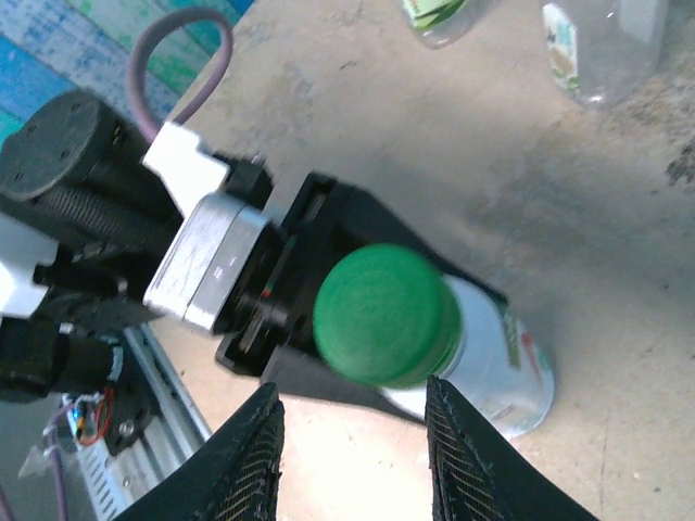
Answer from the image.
Identify the one closer to the camera: pixel column 240, row 379 or pixel column 490, row 360.
Answer:
pixel column 490, row 360
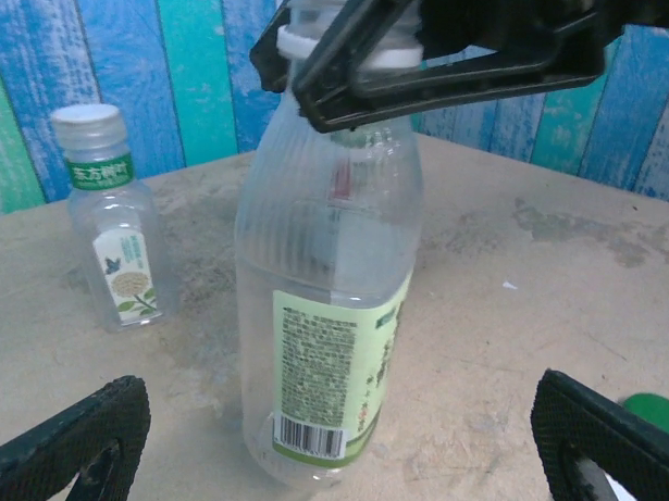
Identify the one closer to the camera: pixel column 327, row 136 or pixel column 461, row 418.
Answer:
pixel column 327, row 136
